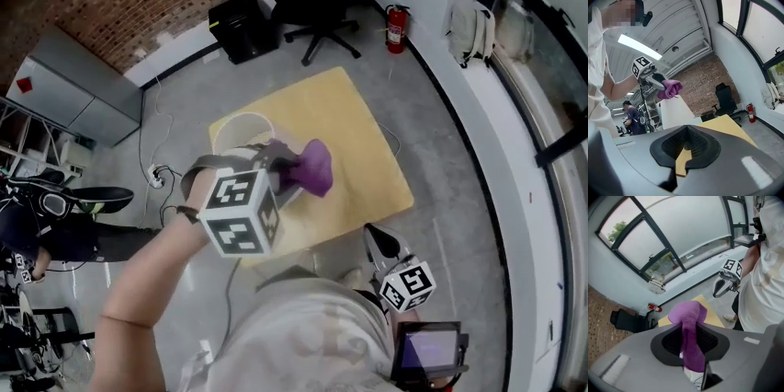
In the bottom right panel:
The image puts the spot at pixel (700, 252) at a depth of 123 centimeters.
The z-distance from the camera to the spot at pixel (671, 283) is 147 centimeters.
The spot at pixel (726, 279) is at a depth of 24 centimeters.
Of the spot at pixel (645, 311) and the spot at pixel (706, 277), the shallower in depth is the spot at pixel (706, 277).
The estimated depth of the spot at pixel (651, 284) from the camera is 117 centimeters.
